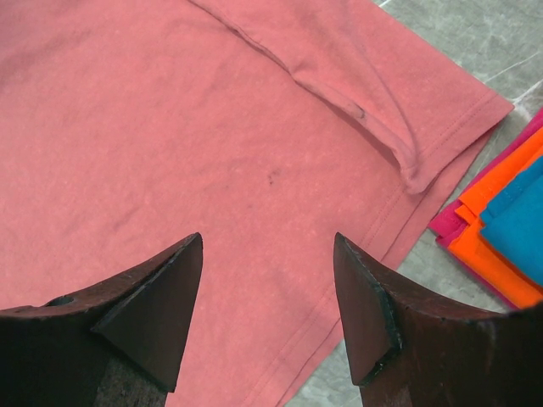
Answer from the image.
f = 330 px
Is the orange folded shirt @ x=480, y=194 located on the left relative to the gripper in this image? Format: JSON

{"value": false}

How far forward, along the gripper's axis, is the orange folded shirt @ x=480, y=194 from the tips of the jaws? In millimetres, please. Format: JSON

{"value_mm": 65}

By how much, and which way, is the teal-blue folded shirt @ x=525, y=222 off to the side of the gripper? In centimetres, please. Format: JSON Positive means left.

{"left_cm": -14.2}

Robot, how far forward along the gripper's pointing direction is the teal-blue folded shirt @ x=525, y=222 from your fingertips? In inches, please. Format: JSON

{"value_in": 1.1}

